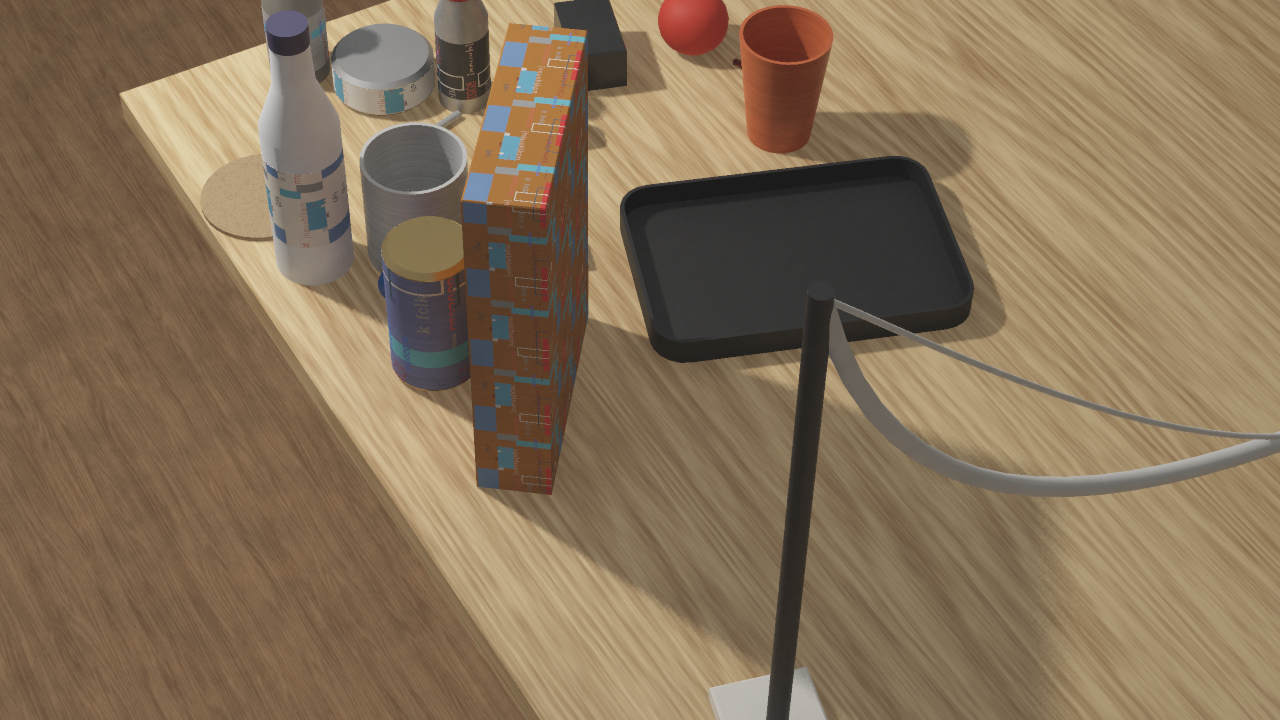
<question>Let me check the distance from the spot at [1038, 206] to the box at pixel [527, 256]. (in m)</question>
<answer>0.55 m.</answer>
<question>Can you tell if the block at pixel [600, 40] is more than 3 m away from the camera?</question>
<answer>No.</answer>
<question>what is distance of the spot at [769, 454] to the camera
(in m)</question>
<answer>1.67 m.</answer>
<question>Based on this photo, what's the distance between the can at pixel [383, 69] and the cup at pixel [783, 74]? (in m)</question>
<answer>0.33 m.</answer>
